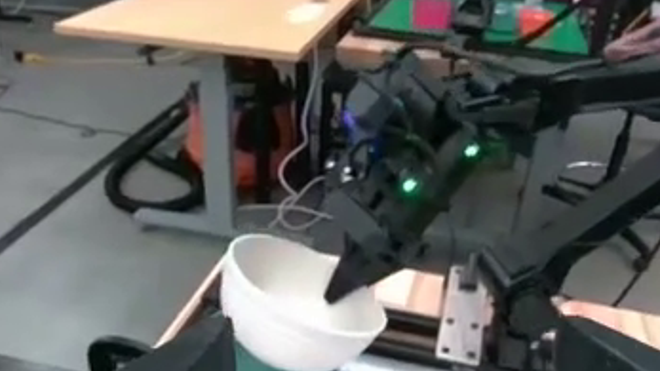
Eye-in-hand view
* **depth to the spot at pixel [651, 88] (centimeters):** 54.4
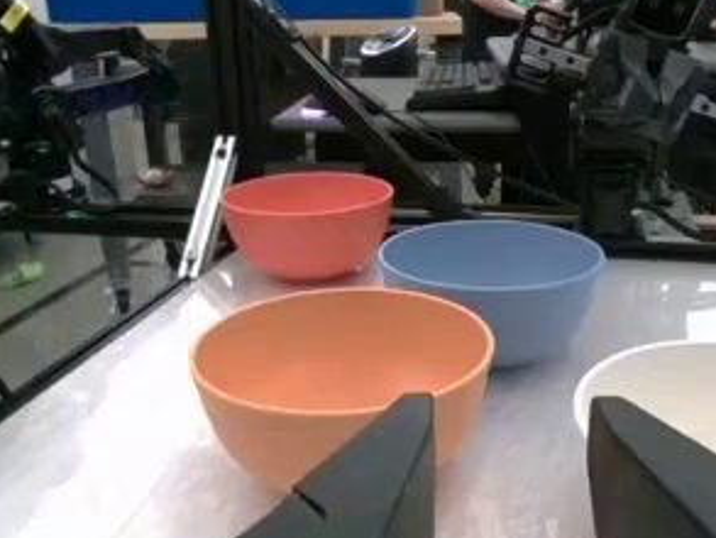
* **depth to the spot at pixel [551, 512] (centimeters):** 38.5
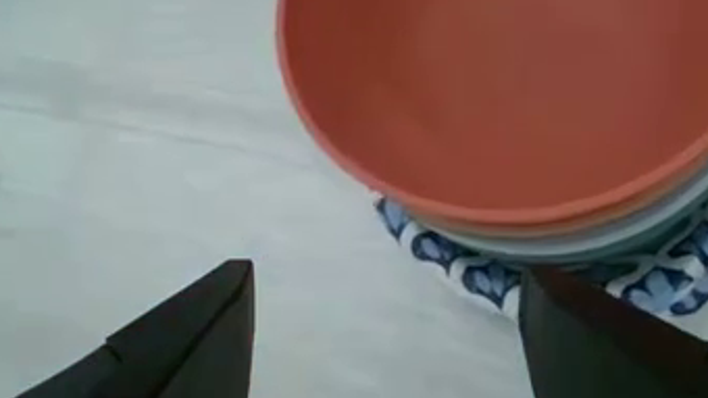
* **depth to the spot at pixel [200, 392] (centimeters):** 7.6
